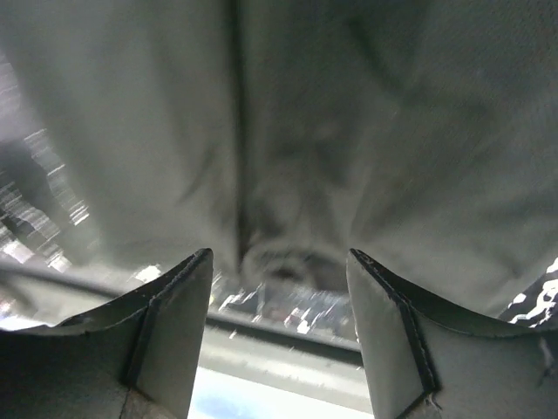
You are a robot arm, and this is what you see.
**How far does the camera sit from the point at 60,275 in millimeters? Return JSON.**
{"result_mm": 287}

**Out of the black cloth at 305,131 and the point at 43,355, which one is the farther away? Return JSON.**
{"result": "black cloth at 305,131"}

